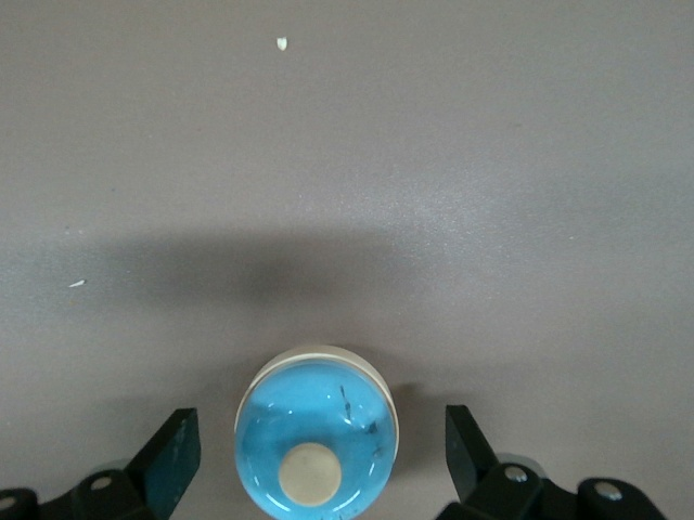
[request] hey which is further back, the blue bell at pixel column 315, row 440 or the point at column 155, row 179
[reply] The point at column 155, row 179.
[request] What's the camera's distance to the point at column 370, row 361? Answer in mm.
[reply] 172 mm.
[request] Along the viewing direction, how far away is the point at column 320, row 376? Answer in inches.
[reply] 6 in.
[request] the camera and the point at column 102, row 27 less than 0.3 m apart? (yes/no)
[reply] Yes.
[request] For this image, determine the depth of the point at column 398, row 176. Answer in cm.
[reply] 17 cm.
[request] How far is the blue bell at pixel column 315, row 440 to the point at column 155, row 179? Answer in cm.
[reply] 12 cm.
